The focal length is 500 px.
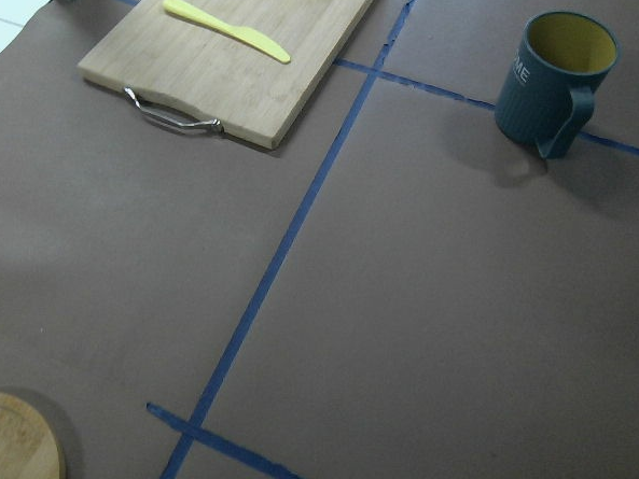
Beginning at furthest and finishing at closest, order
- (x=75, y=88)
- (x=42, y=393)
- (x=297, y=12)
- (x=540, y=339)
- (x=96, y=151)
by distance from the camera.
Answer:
(x=297, y=12)
(x=75, y=88)
(x=96, y=151)
(x=540, y=339)
(x=42, y=393)

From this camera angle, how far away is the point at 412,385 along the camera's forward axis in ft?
1.252

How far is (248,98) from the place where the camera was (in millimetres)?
510

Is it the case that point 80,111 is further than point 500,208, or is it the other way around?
point 80,111

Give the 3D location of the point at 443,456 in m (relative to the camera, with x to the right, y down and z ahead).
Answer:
(0.088, 0.155, 0.356)

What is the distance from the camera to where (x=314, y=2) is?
587mm

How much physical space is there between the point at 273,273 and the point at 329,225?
6.9 centimetres

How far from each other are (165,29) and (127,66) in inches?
2.64

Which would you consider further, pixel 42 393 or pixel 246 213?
pixel 246 213

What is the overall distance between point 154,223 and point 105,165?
88mm

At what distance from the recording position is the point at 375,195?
18.50 inches

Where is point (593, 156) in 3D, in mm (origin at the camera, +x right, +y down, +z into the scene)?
(270, -82, 496)

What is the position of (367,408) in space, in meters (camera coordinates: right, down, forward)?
(0.036, 0.126, 0.373)

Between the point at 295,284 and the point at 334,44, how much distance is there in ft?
0.939

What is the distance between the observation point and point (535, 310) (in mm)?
414

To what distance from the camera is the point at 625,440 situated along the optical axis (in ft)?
1.191

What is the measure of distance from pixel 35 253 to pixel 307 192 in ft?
0.809

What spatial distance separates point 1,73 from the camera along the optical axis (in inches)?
21.42

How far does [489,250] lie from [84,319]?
34.7cm

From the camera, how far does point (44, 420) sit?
0.357m

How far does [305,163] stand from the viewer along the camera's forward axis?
48.8 centimetres

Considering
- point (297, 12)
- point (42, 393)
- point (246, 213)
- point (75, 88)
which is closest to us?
point (42, 393)

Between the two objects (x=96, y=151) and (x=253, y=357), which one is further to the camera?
(x=96, y=151)
